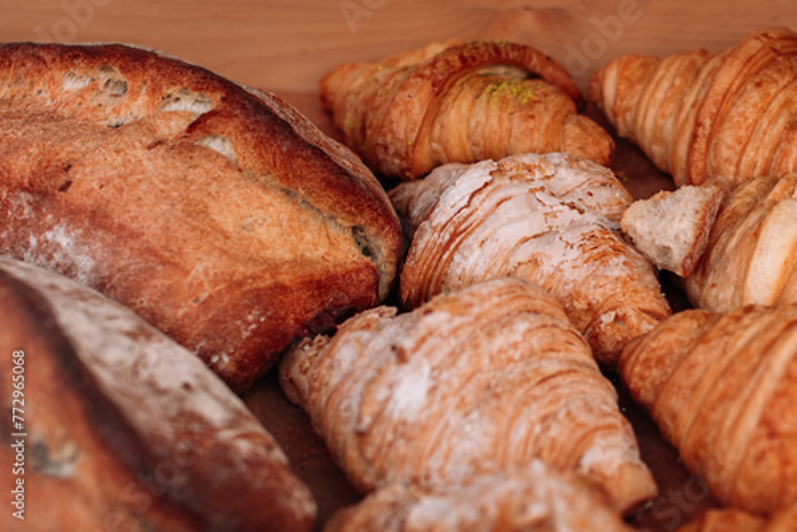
Input: For a two-finger grasp, how wide is the golden brown croissant at pixel (466, 394)?
Output: 2.8 in.
Input: Depth estimate for the golden brown croissant at pixel (466, 394), please.
Output: 17.1 in.
